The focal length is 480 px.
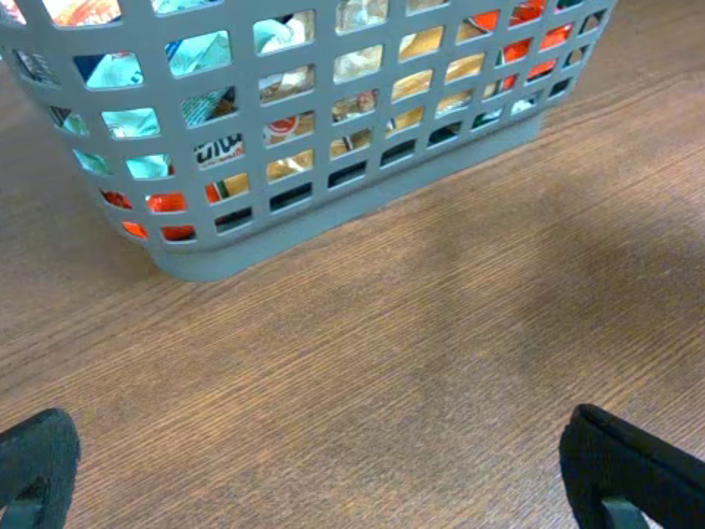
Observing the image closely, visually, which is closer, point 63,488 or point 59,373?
point 63,488

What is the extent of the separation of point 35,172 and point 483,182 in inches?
13.23

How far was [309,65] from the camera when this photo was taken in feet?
0.674

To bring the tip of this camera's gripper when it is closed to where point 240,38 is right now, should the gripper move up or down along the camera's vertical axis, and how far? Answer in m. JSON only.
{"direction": "up", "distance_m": 0.119}

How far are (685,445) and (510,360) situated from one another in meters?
0.084

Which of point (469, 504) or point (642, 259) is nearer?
point (469, 504)

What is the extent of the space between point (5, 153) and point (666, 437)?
47.8cm

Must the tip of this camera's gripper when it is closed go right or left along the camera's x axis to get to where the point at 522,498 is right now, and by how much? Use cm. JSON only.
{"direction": "right", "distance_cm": 7.8}

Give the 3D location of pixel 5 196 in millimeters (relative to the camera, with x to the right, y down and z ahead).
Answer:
(-252, -50, 331)

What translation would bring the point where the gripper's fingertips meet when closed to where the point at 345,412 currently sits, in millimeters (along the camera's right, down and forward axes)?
(2, 38, 137)

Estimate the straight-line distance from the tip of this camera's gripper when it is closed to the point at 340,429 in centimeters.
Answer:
13.9

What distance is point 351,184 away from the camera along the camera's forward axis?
284 mm

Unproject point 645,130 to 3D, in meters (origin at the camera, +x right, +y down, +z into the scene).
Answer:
(0.241, -0.111, 0.401)

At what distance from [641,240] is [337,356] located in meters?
0.214

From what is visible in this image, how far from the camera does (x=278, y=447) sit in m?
0.219

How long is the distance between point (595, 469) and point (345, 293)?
0.201m

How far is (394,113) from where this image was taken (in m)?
0.260

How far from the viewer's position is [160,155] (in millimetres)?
213

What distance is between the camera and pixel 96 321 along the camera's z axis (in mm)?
262

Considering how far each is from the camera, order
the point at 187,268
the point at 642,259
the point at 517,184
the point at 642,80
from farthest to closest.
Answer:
the point at 642,80, the point at 517,184, the point at 642,259, the point at 187,268

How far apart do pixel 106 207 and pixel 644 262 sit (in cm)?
31.4

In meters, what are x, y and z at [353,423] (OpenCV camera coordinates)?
(0.000, 0.076, 0.228)

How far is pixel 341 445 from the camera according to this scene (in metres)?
0.221

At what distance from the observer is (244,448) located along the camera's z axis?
0.716ft

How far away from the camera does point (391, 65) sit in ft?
0.763

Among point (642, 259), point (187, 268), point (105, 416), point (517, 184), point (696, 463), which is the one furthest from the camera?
point (517, 184)

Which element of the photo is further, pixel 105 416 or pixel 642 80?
pixel 642 80
